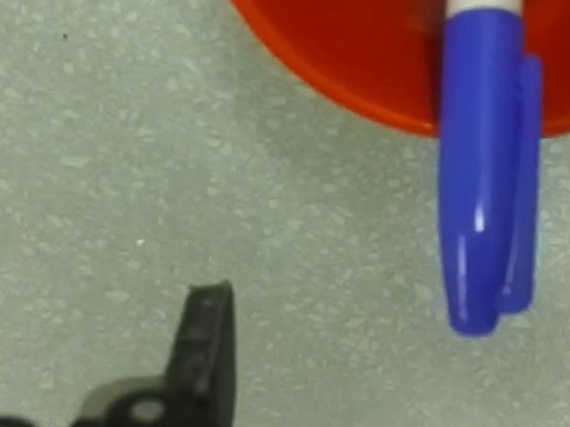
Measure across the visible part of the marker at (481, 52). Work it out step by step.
Physical size ≈ 1.3 cm
Edges: (444, 52), (525, 54)
Size in the image = √((525 - 444)² + (54 - 52)²) = 81 px
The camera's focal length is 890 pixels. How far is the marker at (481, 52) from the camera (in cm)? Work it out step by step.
Distance = focal length × physical size / size in the image = 890 × 1.3 / 81 = 14.3 cm
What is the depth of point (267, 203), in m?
0.276
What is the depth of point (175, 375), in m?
0.127
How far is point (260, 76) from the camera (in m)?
0.248
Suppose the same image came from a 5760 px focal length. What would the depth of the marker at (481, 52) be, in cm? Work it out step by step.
Distance = focal length × physical size / size in the image = 5760 × 1.3 / 81 = 92.4 cm
